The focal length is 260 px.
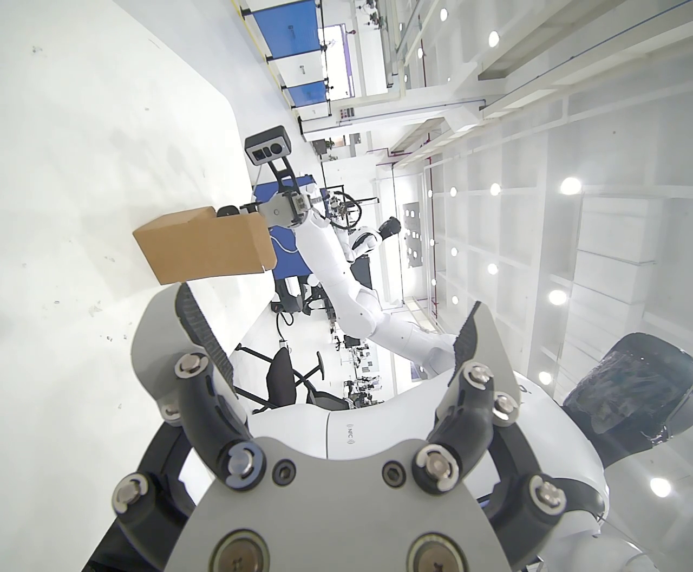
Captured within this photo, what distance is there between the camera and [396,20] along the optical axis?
5.179 meters

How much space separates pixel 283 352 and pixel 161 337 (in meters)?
1.825

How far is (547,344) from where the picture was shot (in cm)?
499.5

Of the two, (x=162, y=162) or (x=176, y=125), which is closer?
(x=162, y=162)

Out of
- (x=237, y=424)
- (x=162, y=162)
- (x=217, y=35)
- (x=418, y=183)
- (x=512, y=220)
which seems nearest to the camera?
(x=237, y=424)

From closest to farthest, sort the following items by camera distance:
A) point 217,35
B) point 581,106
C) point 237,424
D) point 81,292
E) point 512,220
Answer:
point 237,424
point 81,292
point 217,35
point 581,106
point 512,220

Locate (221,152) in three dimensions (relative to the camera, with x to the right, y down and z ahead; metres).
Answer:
(-0.288, -0.349, 0.628)

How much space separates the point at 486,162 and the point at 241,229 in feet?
20.965

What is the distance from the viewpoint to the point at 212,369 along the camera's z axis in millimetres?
76

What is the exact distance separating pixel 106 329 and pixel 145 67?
41.4 cm

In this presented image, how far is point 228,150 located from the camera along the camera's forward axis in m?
0.667

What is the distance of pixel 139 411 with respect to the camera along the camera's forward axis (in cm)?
29.7

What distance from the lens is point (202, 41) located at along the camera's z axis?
7.373 ft

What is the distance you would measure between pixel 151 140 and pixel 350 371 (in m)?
6.265

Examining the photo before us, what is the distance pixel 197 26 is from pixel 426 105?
14.487ft

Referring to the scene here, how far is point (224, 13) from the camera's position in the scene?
9.247ft

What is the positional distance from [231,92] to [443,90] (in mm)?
4280

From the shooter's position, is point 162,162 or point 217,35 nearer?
point 162,162

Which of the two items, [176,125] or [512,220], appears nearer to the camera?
[176,125]

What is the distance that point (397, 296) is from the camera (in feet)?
22.012

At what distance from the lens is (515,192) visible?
4630 millimetres

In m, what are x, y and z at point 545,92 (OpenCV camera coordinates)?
(2.953, -2.849, 3.387)

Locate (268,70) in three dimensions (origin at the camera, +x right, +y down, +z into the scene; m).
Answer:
(-1.201, -3.897, 4.332)
